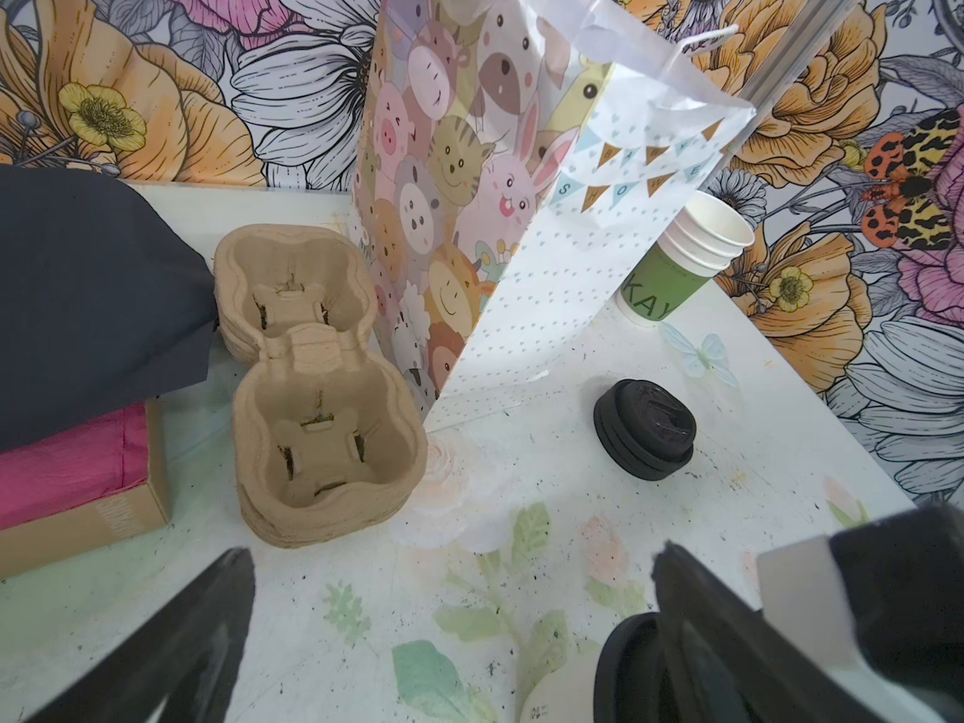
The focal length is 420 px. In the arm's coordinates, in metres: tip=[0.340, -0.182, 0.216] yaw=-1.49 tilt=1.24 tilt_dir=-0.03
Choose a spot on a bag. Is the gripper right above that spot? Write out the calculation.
Bag: pixel (544, 138)
Going straight down, the gripper lands at: (339, 688)
Offset right in the image ≈ 0.032 m
Offset up in the image ≈ 0.156 m
Image right, in the arm's axes = (cos(yaw), sin(yaw)) = (cos(-1.49), sin(-1.49)) = (0.081, -0.997)
Image up, in the arm's axes = (-sin(yaw), cos(yaw)) = (0.997, 0.081)
Move = offset right × image right + offset up × image up = 0.032 × (0.081, -0.997) + 0.156 × (0.997, 0.081) = (0.158, -0.019) m
Target = tip + move = (0.340, -0.182) + (0.158, -0.019) = (0.498, -0.201) m
Distance to move = √(0.158² + (-0.019)²) = 0.159 m
Lined up (within 0.02 m)? 0.159 ≥ 0.02, so no
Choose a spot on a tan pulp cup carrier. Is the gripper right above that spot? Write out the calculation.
Tan pulp cup carrier: pixel (327, 421)
Going straight down, the gripper lands at: (339, 688)
Offset right in the image ≈ -0.035 m
Offset up in the image ≈ 0.132 m
Image right, in the arm's axes = (cos(yaw), sin(yaw)) = (cos(-1.49), sin(-1.49)) = (0.081, -0.997)
Image up, in the arm's axes = (-sin(yaw), cos(yaw)) = (0.997, 0.081)
Move = offset right × image right + offset up × image up = -0.035 × (0.081, -0.997) + 0.132 × (0.997, 0.081) = (0.129, 0.046) m
Target = tip + move = (0.340, -0.182) + (0.129, 0.046) = (0.469, -0.136) m
Distance to move = √(0.129² + 0.046²) = 0.137 m
Lined up (within 0.02 m)? 0.137 ≥ 0.02, so no
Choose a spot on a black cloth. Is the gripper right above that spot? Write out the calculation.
Black cloth: pixel (42, 306)
Going straight down, the gripper lands at: (339, 688)
Offset right in the image ≈ -0.214 m
Offset up in the image ≈ 0.163 m
Image right, in the arm's axes = (cos(yaw), sin(yaw)) = (cos(-1.49), sin(-1.49)) = (0.081, -0.997)
Image up, in the arm's axes = (-sin(yaw), cos(yaw)) = (0.997, 0.081)
Move = offset right × image right + offset up × image up = -0.214 × (0.081, -0.997) + 0.163 × (0.997, 0.081) = (0.145, 0.227) m
Target = tip + move = (0.340, -0.182) + (0.145, 0.227) = (0.485, 0.045) m
Distance to move = √(0.145² + 0.227²) = 0.269 m
Lined up (within 0.02 m)? 0.269 ≥ 0.02, so no
